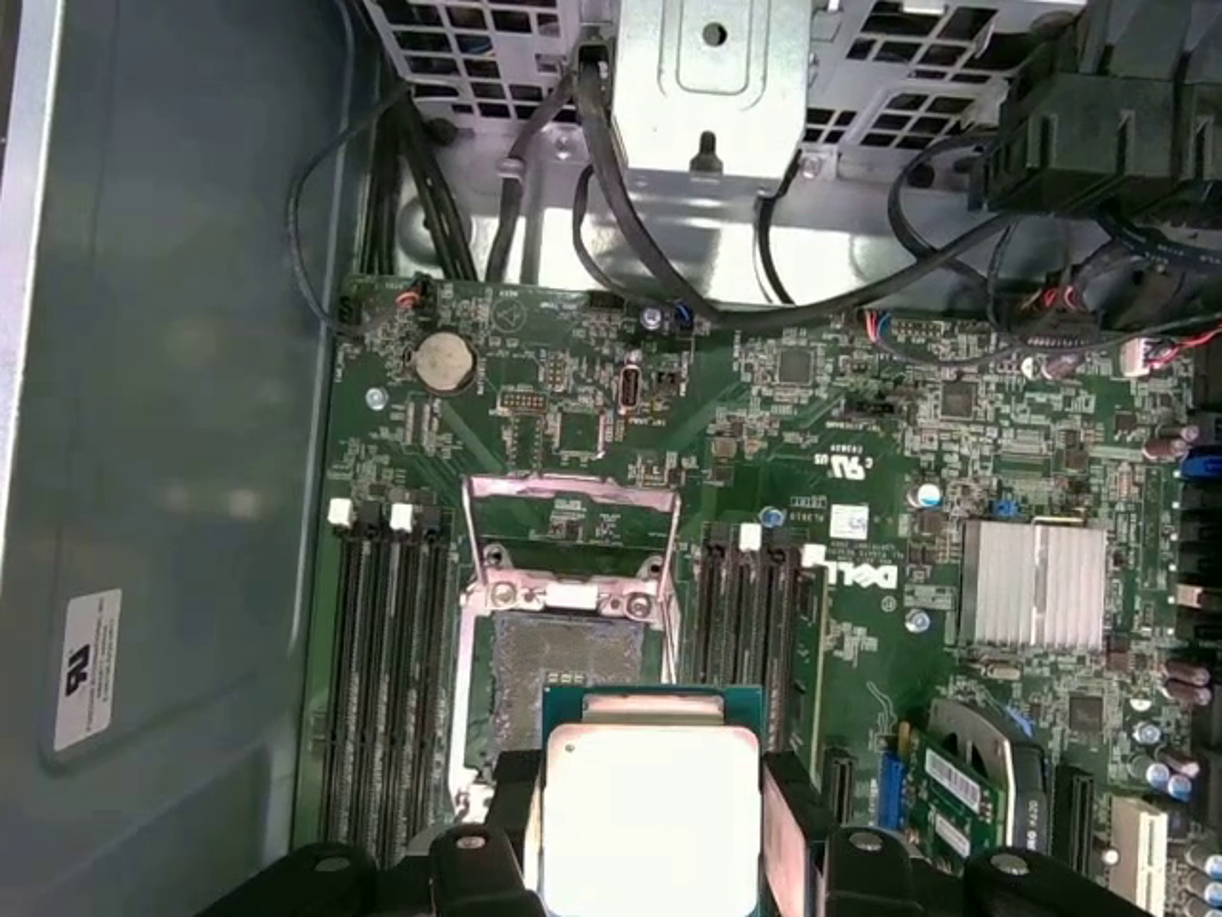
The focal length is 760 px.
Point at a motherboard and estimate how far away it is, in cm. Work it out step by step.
Position in the image: (905, 648)
Opposite edges: (316, 563), (1173, 626)
Size in pixels = sqrt((1173 - 316)**2 + (626 - 563)**2) = 859 px
Actual size ~ 29.9 cm
Distance from the camera = focal length * actual size / size in pixels = 760 * 29.9 / 859 = 26.5 cm
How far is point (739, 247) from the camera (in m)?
0.28
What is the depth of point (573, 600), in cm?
25.7
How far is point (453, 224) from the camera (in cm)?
28.1
